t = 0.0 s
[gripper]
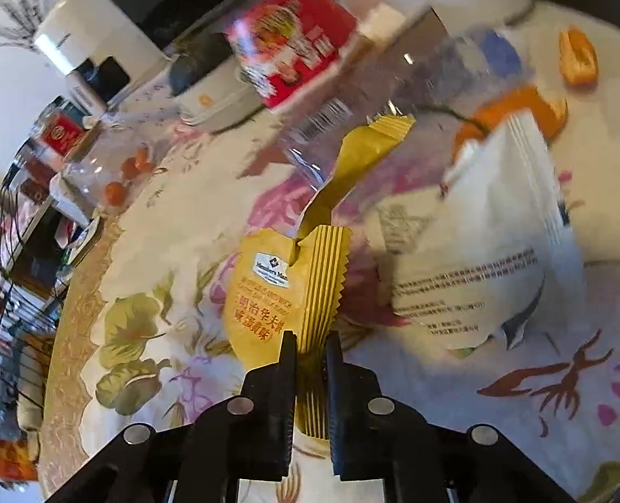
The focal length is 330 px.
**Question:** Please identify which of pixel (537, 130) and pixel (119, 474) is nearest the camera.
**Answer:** Pixel (119, 474) is the nearer one.

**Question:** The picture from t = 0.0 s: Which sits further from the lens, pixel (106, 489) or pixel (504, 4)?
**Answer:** It's pixel (504, 4).

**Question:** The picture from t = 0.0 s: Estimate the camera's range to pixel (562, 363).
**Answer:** About 3.7 inches.

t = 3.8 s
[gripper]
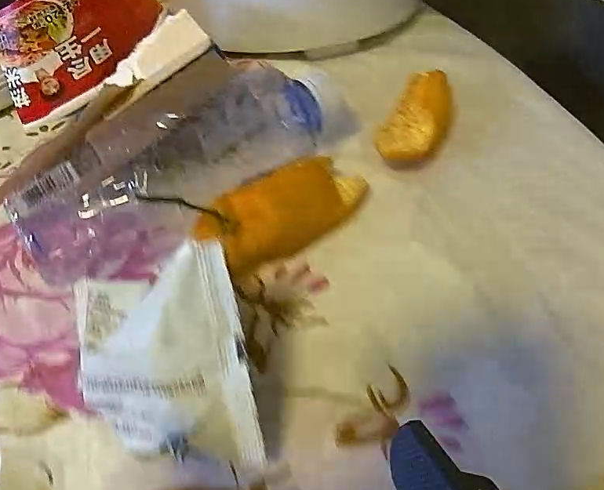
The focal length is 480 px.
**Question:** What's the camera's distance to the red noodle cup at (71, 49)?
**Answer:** It's 10.3 inches away.

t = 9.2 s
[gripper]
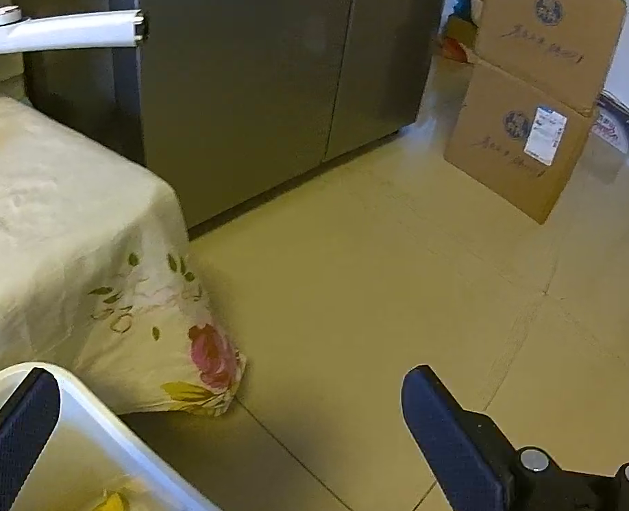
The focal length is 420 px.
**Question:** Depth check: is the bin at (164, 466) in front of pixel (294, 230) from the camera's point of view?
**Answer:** yes

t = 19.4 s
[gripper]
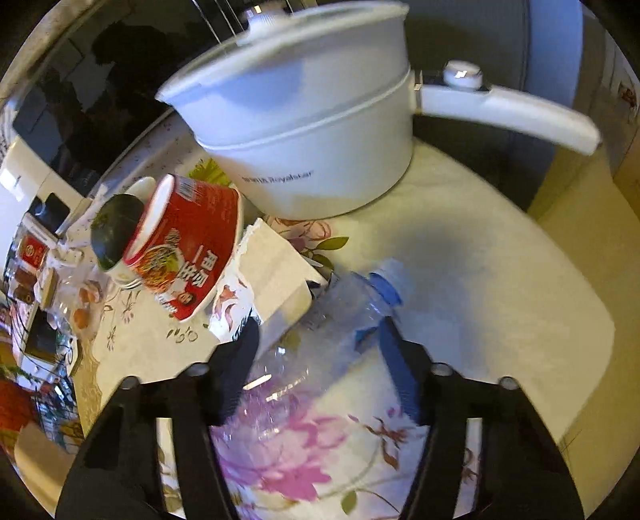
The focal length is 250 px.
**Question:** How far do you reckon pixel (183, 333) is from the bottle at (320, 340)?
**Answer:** It comes to 6.4 inches.

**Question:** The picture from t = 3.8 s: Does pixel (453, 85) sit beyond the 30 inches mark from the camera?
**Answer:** no

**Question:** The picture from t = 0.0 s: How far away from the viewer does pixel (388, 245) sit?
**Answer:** It's roughly 5.5 inches from the lens.

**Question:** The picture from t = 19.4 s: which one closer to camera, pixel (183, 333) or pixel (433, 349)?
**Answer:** Should be pixel (433, 349).

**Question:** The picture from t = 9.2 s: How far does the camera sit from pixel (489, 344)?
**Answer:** 25.7 inches from the camera.

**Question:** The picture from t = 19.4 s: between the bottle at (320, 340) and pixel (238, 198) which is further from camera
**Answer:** Pixel (238, 198) is farther.

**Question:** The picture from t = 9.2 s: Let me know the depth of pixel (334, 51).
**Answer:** It's about 26.7 inches away.

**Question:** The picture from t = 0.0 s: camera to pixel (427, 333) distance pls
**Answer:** Maybe 5.3 inches.

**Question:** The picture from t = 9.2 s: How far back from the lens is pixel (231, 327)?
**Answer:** Pixel (231, 327) sits about 22.9 inches away.

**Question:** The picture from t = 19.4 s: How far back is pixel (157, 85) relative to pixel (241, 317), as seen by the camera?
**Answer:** The gap is 1.7 inches.

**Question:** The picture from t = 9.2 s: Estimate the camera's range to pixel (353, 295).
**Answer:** Roughly 26.5 inches.

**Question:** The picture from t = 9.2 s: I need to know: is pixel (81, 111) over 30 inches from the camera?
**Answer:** no

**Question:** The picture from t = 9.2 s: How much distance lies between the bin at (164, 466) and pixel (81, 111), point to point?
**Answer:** Around 22.5 inches, point to point.

